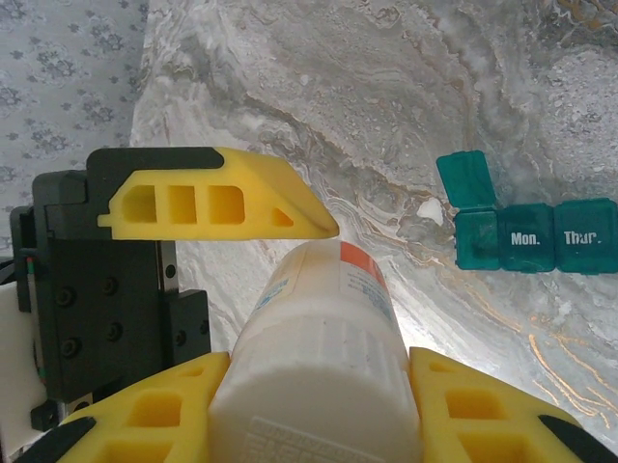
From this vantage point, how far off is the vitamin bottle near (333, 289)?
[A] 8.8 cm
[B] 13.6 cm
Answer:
A
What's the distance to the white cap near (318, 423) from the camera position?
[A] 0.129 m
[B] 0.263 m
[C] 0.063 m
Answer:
C
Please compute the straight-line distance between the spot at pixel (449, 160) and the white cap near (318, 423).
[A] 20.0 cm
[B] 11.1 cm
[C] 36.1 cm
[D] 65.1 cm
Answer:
A
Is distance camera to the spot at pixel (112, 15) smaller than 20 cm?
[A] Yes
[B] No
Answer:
B
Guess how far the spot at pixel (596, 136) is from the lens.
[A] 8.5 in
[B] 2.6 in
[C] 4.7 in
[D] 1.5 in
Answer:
A
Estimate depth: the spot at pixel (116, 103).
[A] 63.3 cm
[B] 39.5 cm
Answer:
A
